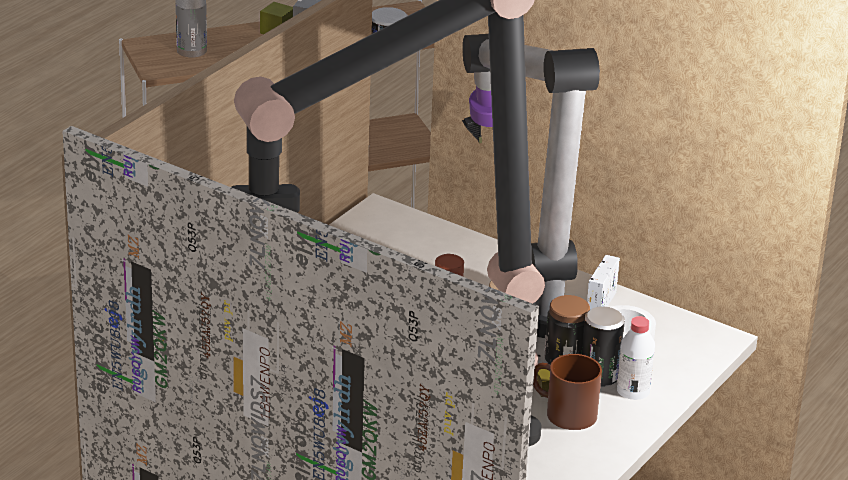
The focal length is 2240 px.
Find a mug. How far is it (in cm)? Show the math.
Pixel: (571, 391)
Edges: (567, 354), (567, 429)
Span in pixels = 429 - 354 = 75 px
Physical span ≈ 12.2 cm
Depth = focal length * physical span / span in pixels = 2240 * 12.2 / 75 = 364.4 cm
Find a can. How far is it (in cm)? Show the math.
Pixel: (604, 340)
Edges: (582, 344), (620, 348)
Span in pixels = sqrt((620 - 582)^2 + (348 - 344)^2) = 38 px
Physical span ≈ 6.4 cm
Depth = focal length * physical span / span in pixels = 2240 * 6.4 / 38 = 377.3 cm
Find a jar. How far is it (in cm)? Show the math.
Pixel: (565, 326)
Edges: (560, 355), (571, 295)
Span in pixels = sqrt((571 - 560)^2 + (355 - 295)^2) = 61 px
Physical span ≈ 10.2 cm
Depth = focal length * physical span / span in pixels = 2240 * 10.2 / 61 = 374.6 cm
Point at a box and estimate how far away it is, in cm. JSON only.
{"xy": [603, 282], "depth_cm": 386.1}
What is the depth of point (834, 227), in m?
5.914
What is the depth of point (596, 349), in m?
3.683
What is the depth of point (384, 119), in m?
5.119
